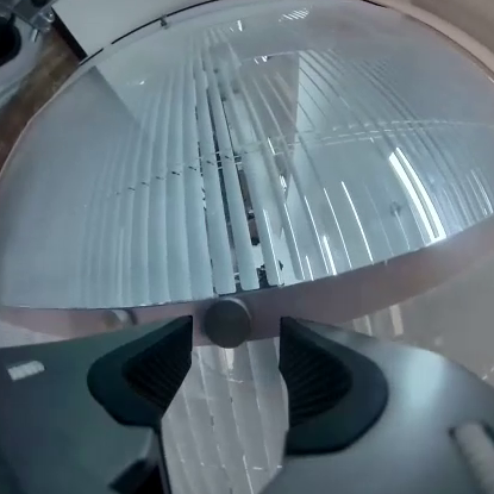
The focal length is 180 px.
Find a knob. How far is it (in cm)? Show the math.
Location: (229, 321)
Edges: (210, 305), (245, 340)
Apparent span = √((245 − 210)² + (340 − 305)²) = 49 px
Physical span ≈ 3.0 cm
Depth = focal length × physical span / apparent span = 180 × 3.0 / 49 = 11.0 cm
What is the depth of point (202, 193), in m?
0.180
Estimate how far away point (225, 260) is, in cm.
14.8
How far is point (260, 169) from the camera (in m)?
0.178
